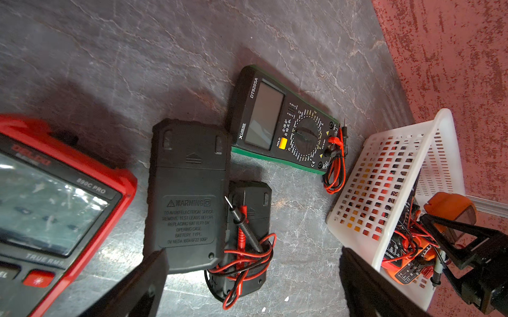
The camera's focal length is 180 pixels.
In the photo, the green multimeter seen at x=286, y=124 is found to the right of the gripper.
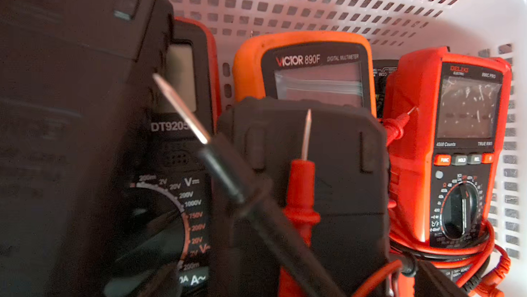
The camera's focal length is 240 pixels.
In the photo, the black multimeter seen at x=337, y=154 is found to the right of the gripper.
